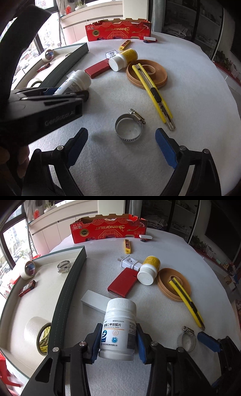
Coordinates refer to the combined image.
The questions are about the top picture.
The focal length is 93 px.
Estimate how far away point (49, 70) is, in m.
0.225
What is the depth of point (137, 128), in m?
0.121
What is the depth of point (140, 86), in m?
0.155
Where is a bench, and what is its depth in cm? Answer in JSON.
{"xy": [188, 90], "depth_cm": 15.7}
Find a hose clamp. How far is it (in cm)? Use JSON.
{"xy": [128, 129], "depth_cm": 12.0}
